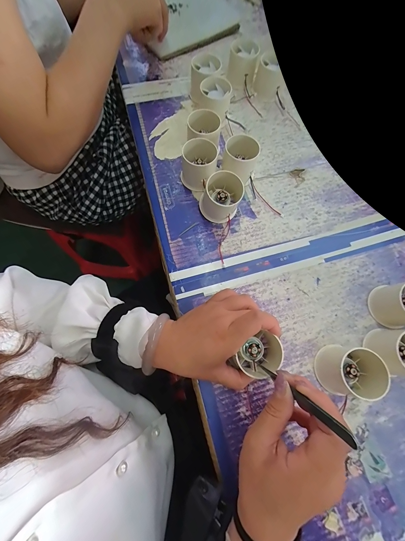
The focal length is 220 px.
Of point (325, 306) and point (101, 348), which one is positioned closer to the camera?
point (101, 348)

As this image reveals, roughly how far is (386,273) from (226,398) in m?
0.278

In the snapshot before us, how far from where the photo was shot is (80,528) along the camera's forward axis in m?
0.153

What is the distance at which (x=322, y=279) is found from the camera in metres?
0.311

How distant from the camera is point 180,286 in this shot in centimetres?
30.1

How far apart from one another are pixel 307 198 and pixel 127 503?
16.33 inches

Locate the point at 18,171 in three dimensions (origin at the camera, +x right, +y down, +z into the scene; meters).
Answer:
(-0.349, -0.187, 0.420)

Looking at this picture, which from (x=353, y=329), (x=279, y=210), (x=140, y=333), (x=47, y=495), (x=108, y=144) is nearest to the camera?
(x=47, y=495)

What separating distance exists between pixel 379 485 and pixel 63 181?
2.178 ft

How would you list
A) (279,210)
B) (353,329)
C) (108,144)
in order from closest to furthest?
(353,329), (279,210), (108,144)

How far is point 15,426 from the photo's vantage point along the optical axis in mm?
146

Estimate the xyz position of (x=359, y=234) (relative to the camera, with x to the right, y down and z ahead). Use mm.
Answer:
(233, -54, 330)

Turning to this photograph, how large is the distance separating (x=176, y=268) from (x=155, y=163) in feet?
0.604

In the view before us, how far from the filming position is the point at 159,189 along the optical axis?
34.6 centimetres

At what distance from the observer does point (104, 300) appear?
0.875 feet

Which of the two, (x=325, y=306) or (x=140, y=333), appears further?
(x=325, y=306)

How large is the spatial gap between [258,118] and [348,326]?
0.377 metres

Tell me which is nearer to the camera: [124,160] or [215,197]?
[215,197]

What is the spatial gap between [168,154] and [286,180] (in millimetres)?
197

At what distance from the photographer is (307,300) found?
0.992ft

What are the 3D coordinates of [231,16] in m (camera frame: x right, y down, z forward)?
(0.064, -0.560, 0.490)

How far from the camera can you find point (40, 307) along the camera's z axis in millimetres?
248

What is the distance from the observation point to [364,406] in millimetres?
263
